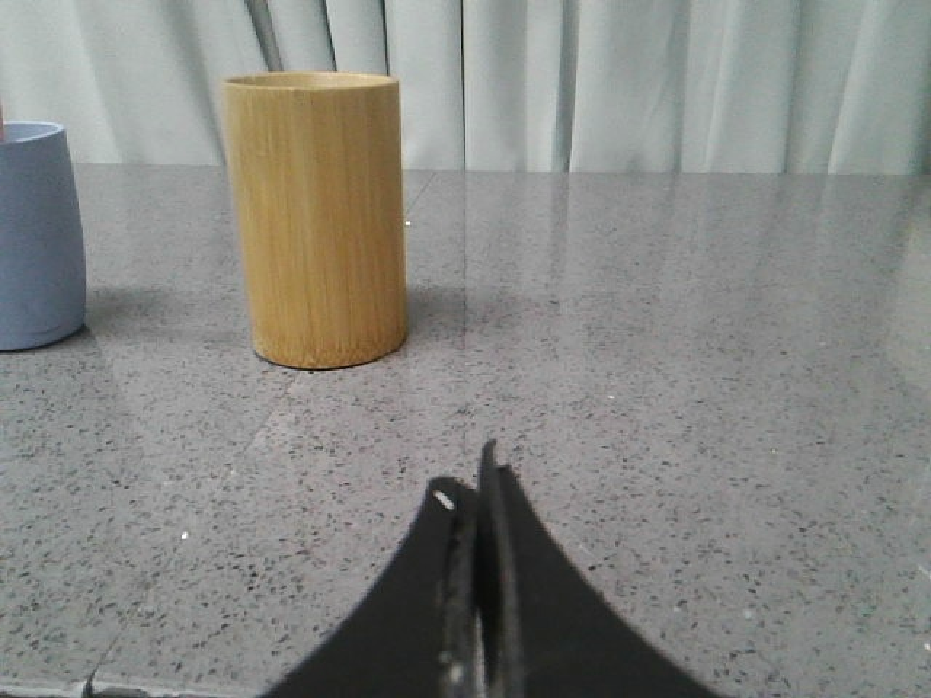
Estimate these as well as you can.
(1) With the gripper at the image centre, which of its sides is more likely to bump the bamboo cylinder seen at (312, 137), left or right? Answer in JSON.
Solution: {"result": "left"}
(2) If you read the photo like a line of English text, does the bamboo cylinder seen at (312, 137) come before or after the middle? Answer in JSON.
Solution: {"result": "before"}
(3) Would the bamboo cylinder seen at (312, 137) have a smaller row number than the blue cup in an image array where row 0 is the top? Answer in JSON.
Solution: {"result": "yes"}
